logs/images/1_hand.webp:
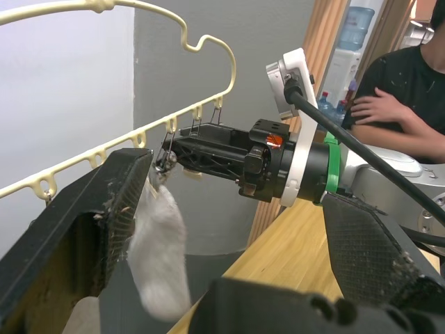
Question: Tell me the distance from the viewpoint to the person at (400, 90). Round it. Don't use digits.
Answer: Ninety centimetres.

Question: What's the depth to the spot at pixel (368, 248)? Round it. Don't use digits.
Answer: Eight centimetres.

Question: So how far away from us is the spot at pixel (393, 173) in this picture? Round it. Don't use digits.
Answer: Fourteen centimetres.

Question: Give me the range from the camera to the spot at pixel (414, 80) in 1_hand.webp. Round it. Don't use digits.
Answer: Eighty-nine centimetres.

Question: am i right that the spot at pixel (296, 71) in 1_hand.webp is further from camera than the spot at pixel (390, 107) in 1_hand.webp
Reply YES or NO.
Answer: NO.

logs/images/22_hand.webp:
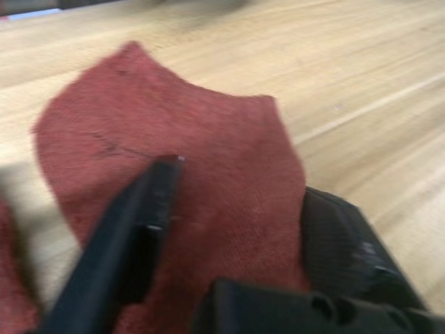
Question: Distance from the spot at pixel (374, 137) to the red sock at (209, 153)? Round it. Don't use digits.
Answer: Ten centimetres.

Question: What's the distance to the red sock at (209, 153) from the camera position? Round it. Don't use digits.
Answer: Eleven centimetres.

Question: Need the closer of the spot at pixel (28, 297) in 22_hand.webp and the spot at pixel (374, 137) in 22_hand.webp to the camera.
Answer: The spot at pixel (28, 297) in 22_hand.webp.

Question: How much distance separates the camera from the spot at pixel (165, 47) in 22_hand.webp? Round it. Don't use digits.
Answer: Sixteen centimetres.

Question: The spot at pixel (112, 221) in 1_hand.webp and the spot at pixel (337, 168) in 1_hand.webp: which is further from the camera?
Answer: The spot at pixel (337, 168) in 1_hand.webp.

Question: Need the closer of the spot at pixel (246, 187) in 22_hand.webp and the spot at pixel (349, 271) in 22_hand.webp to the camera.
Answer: The spot at pixel (349, 271) in 22_hand.webp.

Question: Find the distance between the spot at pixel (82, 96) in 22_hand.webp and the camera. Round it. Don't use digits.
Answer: Eleven centimetres.

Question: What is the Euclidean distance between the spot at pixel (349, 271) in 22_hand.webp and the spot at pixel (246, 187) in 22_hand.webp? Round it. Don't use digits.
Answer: Four centimetres.

